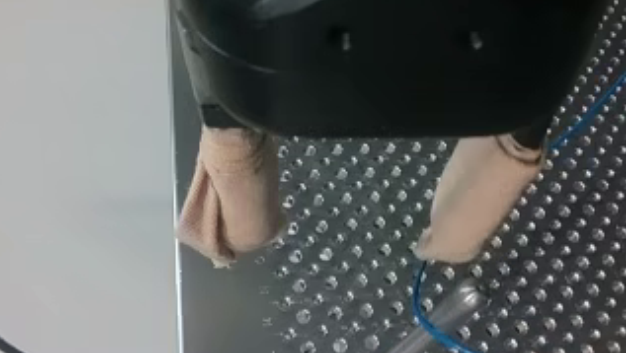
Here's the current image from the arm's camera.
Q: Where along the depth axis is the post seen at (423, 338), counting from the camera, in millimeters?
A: 271 mm.
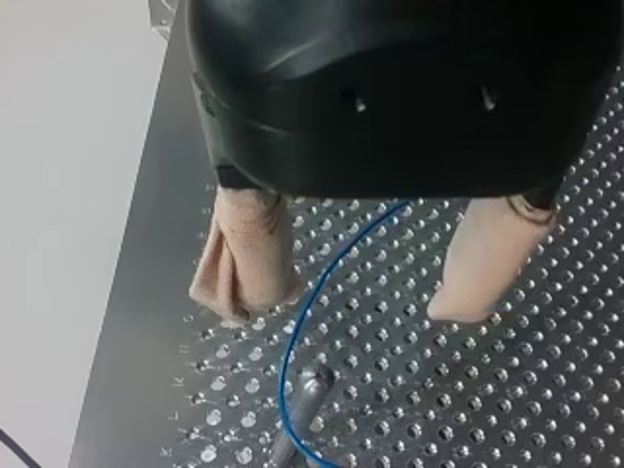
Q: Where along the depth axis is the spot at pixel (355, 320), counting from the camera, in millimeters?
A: 386 mm.
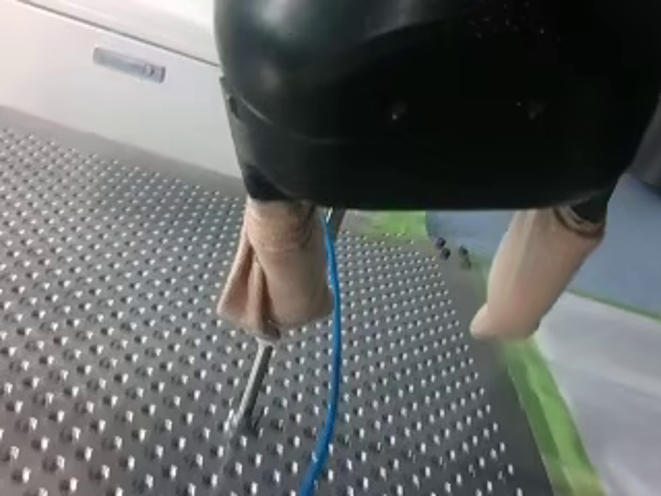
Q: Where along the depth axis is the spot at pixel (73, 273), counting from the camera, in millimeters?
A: 441 mm.
